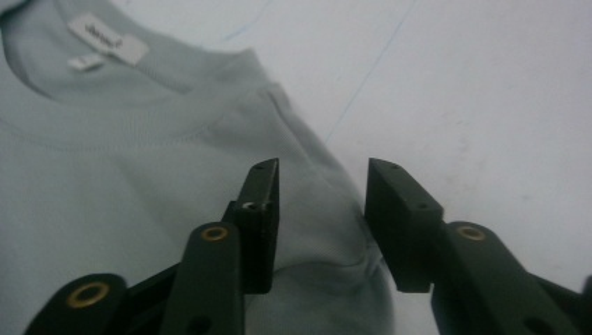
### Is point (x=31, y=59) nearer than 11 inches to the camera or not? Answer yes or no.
Yes.

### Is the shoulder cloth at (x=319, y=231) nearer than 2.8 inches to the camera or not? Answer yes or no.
No.

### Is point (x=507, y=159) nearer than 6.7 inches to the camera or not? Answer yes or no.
Yes.

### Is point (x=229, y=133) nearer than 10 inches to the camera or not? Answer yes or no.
Yes.

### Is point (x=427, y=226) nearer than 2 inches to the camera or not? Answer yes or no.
No.

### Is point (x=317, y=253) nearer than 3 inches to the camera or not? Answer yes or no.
No.

